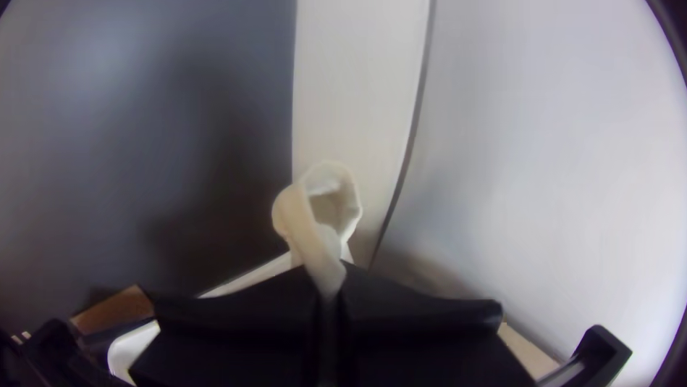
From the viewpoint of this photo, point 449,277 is 642 mm away.
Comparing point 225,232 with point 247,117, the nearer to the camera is point 247,117.
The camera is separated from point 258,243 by 1193 mm.
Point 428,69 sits 512 mm from the camera.
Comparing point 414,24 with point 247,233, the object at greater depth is point 247,233.
